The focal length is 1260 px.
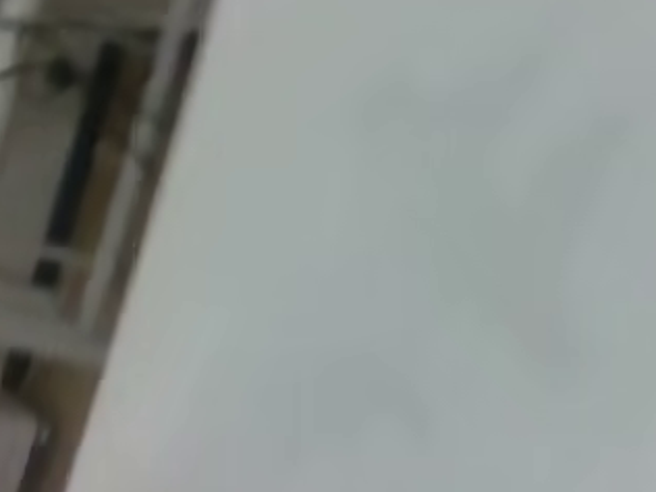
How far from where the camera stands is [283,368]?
0.56 metres

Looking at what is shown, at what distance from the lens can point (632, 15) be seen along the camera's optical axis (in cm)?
42.0

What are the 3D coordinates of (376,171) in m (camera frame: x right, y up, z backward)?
(0.021, 0.031, -0.531)

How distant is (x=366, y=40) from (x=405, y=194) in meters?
0.09

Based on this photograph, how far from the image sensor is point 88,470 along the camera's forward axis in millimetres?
708

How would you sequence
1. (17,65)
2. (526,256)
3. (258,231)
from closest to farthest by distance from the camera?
(526,256) < (258,231) < (17,65)

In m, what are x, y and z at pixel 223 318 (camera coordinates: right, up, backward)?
(-0.051, -0.035, -0.616)

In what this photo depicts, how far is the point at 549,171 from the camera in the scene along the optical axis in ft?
1.44

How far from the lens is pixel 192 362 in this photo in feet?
2.08

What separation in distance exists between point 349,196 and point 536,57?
119 mm

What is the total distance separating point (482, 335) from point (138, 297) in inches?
11.99

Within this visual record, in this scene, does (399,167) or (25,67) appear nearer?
(399,167)

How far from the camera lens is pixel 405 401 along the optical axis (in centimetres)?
47.5

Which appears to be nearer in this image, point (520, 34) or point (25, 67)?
point (520, 34)

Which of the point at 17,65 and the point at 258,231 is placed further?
the point at 17,65

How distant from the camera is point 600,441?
38.5 centimetres

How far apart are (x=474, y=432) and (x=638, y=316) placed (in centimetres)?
8.1

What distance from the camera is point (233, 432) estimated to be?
579mm

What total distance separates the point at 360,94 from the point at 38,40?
1042 mm

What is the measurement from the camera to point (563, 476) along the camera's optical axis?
39.5 centimetres

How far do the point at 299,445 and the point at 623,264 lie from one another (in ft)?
0.62

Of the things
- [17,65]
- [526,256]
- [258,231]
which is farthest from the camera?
[17,65]

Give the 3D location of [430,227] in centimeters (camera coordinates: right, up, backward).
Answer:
(4.0, 0.7, -48.8)
